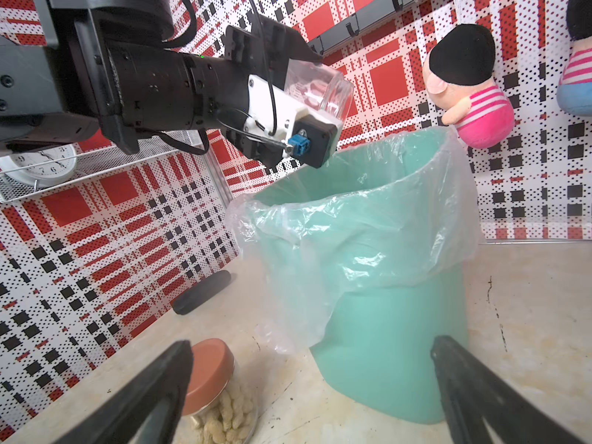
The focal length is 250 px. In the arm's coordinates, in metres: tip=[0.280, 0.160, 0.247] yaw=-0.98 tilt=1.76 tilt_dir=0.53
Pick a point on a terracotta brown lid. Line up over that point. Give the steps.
Terracotta brown lid: at (212, 370)
Spot straight below the gripper: below the picture
Gap right in the picture ≈ -0.156 m
Gap up in the picture ≈ 0.153 m
Picture right, in the arm's axes = (cos(yaw), sin(yaw)) = (cos(-0.98), sin(-0.98)) = (0.557, -0.830)
Picture up, in the arm's axes = (-sin(yaw), cos(yaw)) = (0.830, 0.557)
Move = gap right × picture right + gap up × picture up = -0.156 × (0.557, -0.830) + 0.153 × (0.830, 0.557) = (0.040, 0.215) m
Goal = tip + move = (0.280, 0.160) + (0.040, 0.215) = (0.320, 0.375) m
Length of the move = √(0.040² + 0.215²) = 0.219 m
Lined up already (within 0.02 m)? 0.219 ≥ 0.02, so no
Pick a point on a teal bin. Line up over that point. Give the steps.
Teal bin: at (363, 232)
Spot straight below the gripper: below the picture
Gap right in the picture ≈ 0.043 m
Gap up in the picture ≈ 0.101 m
Picture right, in the arm's axes = (cos(yaw), sin(yaw)) = (cos(-0.98), sin(-0.98)) = (0.557, -0.830)
Picture up, in the arm's axes = (-sin(yaw), cos(yaw)) = (0.830, 0.557)
Move = gap right × picture right + gap up × picture up = 0.043 × (0.557, -0.830) + 0.101 × (0.830, 0.557) = (0.108, 0.021) m
Goal = tip + move = (0.280, 0.160) + (0.108, 0.021) = (0.388, 0.181) m
Length of the move = √(0.108² + 0.021²) = 0.110 m
Lined up already (within 0.02 m)? 0.110 ≥ 0.02, so no
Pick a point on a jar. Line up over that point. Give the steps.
Jar: at (219, 412)
Spot straight below the gripper: below the picture
Gap right in the picture ≈ -0.168 m
Gap up in the picture ≈ 0.149 m
Picture right, in the arm's axes = (cos(yaw), sin(yaw)) = (cos(-0.98), sin(-0.98)) = (0.557, -0.830)
Picture up, in the arm's axes = (-sin(yaw), cos(yaw)) = (0.830, 0.557)
Move = gap right × picture right + gap up × picture up = -0.168 × (0.557, -0.830) + 0.149 × (0.830, 0.557) = (0.030, 0.222) m
Goal = tip + move = (0.280, 0.160) + (0.030, 0.222) = (0.310, 0.382) m
Length of the move = √(0.030² + 0.222²) = 0.224 m
Lined up already (within 0.02 m)? 0.224 ≥ 0.02, so no
